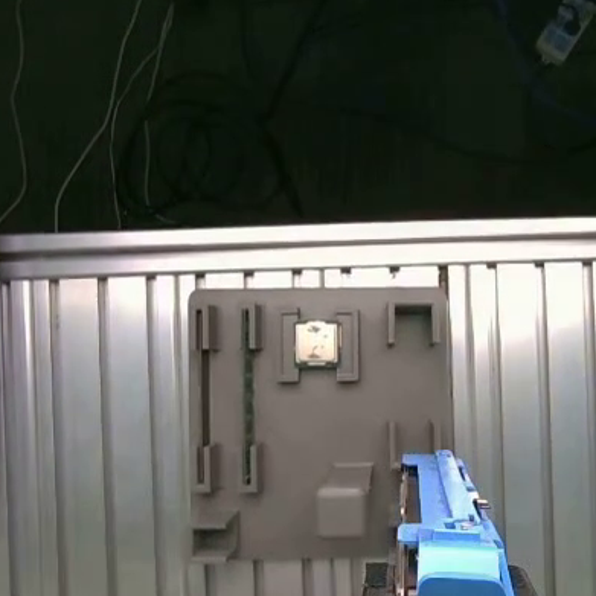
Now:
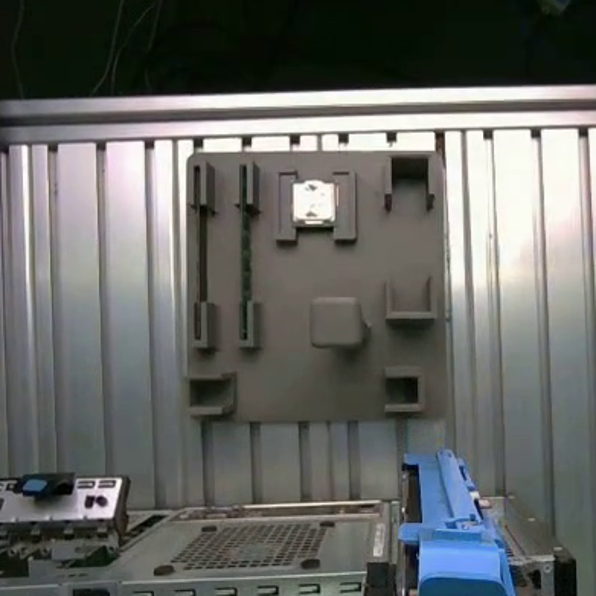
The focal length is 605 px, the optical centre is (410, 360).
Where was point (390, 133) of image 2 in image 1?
[393, 267]
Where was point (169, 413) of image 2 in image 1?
[172, 549]
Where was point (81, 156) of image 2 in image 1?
[82, 289]
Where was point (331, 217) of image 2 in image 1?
[334, 358]
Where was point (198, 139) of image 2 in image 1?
[200, 273]
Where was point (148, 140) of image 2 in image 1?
[150, 275]
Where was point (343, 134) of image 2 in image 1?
[346, 268]
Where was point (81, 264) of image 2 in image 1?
[83, 400]
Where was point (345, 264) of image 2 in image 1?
[347, 404]
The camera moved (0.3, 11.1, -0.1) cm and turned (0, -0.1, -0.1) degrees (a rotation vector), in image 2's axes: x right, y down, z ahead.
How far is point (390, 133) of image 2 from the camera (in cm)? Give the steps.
Match in image 1: (393, 267)
Lens distortion: small
With the camera's turn undone = (393, 267) rotated by (0, 0.1, 0.1) degrees = (394, 267)
Disparity in y = 267 - 133 = 134 px
Pixels from centre = 267 - 360 = -93 px
Depth = (focal length * move down - pixels from centre * move ahead) / disparity = (605 * 11.1 - (-93) * (-0.1)) / 134 = (6715.5 - 9.3) / 134 = 6706.2 / 134 = 50.0 cm
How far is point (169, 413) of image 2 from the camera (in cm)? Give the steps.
Match in image 1: (172, 549)
Lens distortion: small
With the camera's turn undone = (172, 549) rotated by (0, 0.1, 0.1) degrees = (173, 548)
Disparity in y = 548 - 413 = 135 px
Pixels from centre = 548 - 360 = 188 px
Depth = (focal length * move down - pixels from centre * move ahead) / disparity = (605 * 11.1 - 188 * (-0.1)) / 135 = (6715.5 - (-18.8)) / 135 = 6734.3 / 135 = 49.9 cm
